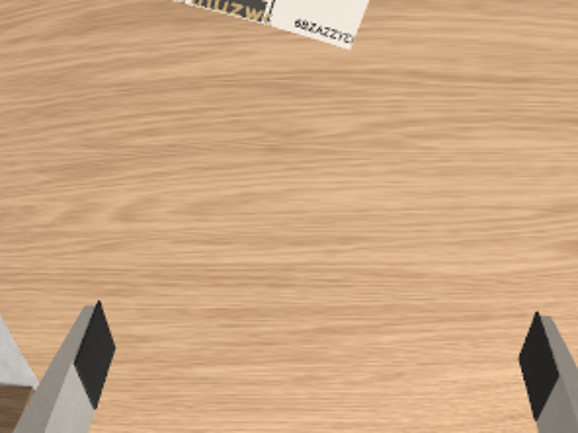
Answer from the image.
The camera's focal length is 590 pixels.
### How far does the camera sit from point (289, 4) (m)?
0.289 m

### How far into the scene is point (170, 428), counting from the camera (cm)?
60.9 cm

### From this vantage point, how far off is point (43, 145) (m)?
0.402 m

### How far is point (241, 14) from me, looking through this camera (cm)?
29.4 cm

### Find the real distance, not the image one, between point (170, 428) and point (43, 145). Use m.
0.355 m

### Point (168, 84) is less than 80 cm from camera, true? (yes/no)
Yes

